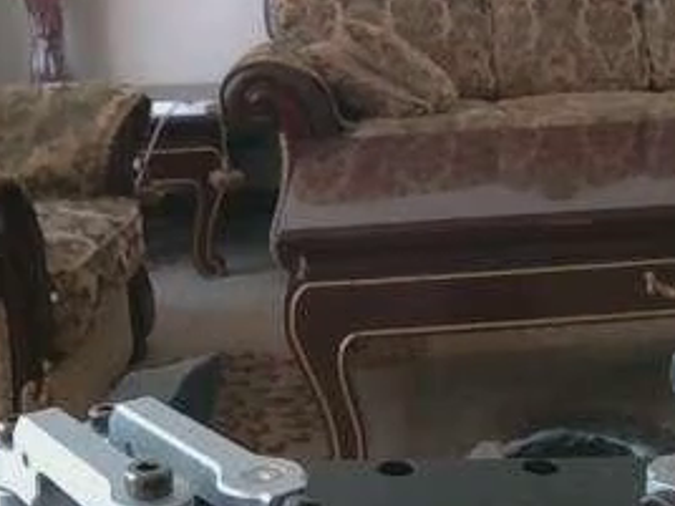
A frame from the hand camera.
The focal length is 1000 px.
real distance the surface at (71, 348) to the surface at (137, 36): 6.9 feet
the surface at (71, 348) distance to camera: 5.9 feet
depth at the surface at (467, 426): 6.7 feet
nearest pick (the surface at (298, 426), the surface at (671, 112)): The surface at (298, 426)
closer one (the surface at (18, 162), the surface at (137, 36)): The surface at (18, 162)
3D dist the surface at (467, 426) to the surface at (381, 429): 0.6 feet
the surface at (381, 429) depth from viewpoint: 6.7 feet
